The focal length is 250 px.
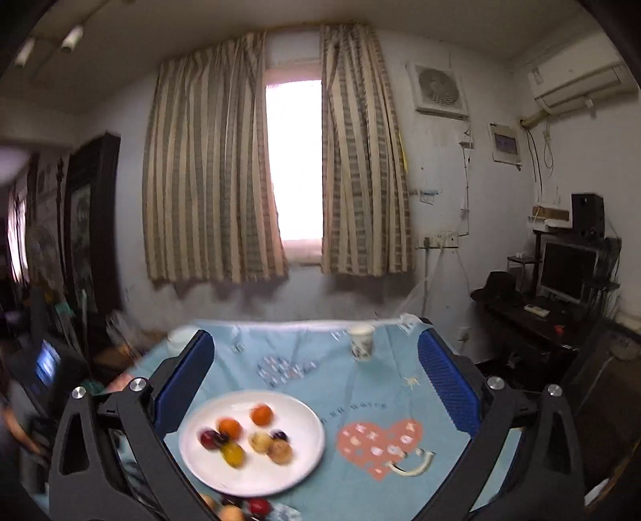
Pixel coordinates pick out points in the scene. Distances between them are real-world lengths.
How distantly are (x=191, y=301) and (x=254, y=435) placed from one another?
1.216m

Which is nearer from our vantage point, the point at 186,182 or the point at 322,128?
the point at 322,128

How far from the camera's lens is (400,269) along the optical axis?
44.91 inches

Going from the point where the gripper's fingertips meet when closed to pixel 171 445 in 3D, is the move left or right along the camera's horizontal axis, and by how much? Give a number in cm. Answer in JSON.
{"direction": "left", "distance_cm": 27.2}

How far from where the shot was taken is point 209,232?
1.178m

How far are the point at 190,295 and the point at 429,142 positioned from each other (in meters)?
1.636

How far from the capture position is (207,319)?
135.9 centimetres

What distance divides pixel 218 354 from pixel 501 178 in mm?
1711

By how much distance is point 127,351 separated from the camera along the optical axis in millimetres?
1004

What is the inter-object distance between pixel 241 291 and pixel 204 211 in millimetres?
490

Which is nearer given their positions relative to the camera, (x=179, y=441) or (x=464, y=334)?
(x=179, y=441)

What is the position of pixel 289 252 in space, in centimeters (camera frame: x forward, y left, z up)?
(128.1, 14.3, 4.8)

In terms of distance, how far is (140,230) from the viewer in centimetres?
128.0

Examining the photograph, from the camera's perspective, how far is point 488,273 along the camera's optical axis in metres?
1.232

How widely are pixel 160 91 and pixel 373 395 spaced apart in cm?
189.7

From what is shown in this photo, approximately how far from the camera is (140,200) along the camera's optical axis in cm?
124.6

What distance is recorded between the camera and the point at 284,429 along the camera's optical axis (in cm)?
37.9

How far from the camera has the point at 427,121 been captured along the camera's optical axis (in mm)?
1119

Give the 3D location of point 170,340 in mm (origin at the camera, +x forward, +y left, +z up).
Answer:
(584, 417, -221)

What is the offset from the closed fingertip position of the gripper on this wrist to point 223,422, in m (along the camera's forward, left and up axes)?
(0.213, 0.165, -0.244)

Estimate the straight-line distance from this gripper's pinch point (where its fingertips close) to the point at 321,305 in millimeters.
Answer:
1210

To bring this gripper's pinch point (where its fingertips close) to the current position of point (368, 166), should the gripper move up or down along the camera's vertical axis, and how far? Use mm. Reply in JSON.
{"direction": "up", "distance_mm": 474}

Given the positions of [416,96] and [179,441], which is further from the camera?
[416,96]

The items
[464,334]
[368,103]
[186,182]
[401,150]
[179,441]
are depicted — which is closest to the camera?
[179,441]

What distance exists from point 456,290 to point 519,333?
50.8cm

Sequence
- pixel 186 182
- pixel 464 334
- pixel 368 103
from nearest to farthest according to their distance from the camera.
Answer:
pixel 368 103 < pixel 186 182 < pixel 464 334

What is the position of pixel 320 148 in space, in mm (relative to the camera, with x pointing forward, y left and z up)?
(1168, -17, 580)
